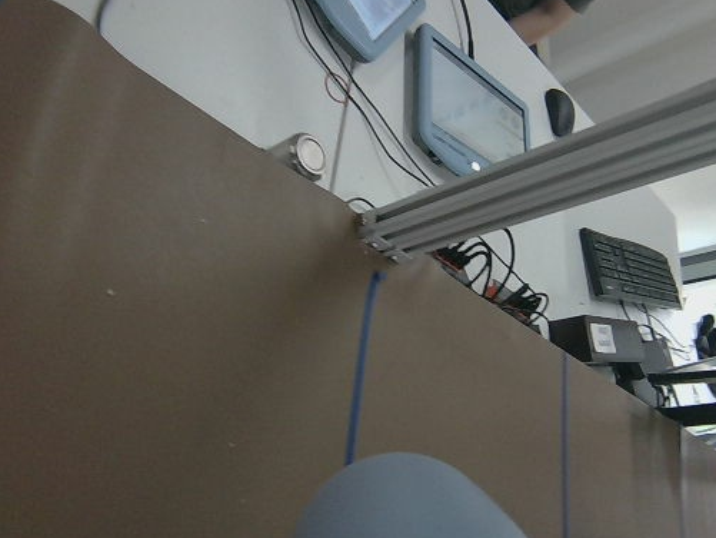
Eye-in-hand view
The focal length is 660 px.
The real-world distance between the spot at 482,531 and the spot at 117,417 is approximately 0.370 meters.
Looking at the spot at 290,512 and the spot at 117,417, the one further back is the spot at 290,512.
The distance between the lens and the spot at 603,452 is 0.987 meters.
Between the spot at 90,388 and the spot at 482,531, the one closer to the camera is the spot at 482,531.
Relative to the camera, the spot at 649,494 sits at a depth of 1.065 meters.
The depth of the spot at 60,125 is 0.500 meters.
The direct distance between the spot at 60,125 and the spot at 290,512 works out to 0.359 meters.
